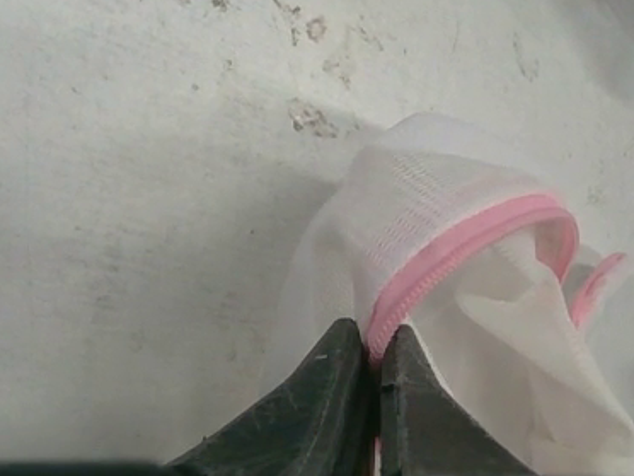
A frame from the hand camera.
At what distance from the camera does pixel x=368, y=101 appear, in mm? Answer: about 267 mm
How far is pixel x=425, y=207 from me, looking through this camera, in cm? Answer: about 13.8 cm
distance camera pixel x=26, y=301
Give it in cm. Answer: about 17.8 cm
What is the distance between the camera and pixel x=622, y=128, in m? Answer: about 0.421 m
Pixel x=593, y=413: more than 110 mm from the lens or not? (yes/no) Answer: yes
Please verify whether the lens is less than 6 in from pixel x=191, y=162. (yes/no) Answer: no
